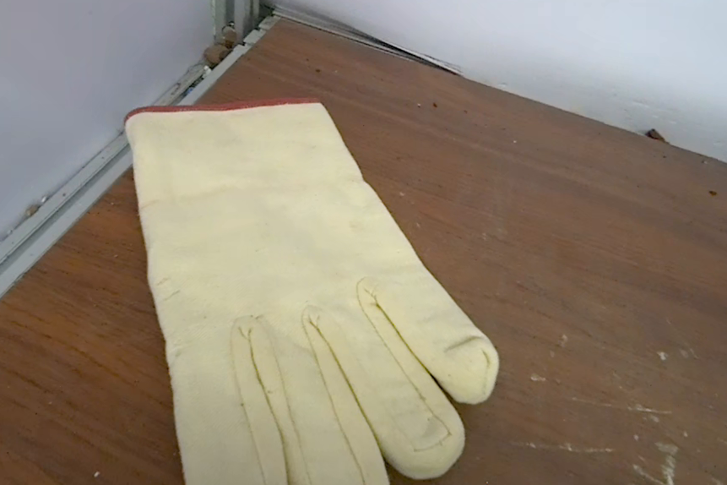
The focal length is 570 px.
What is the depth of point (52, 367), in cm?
24.7
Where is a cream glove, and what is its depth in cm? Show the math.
Location: (270, 275)
Opposite edges: (166, 344), (449, 296)
Size in pixels = sqrt((449 - 166)**2 + (344 - 296)**2) = 287 px
Physical size ~ 13.6 cm
Distance = focal length * physical size / size in pixels = 570 * 13.6 / 287 = 27.0 cm
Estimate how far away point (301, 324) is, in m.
0.260
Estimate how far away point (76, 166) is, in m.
0.377
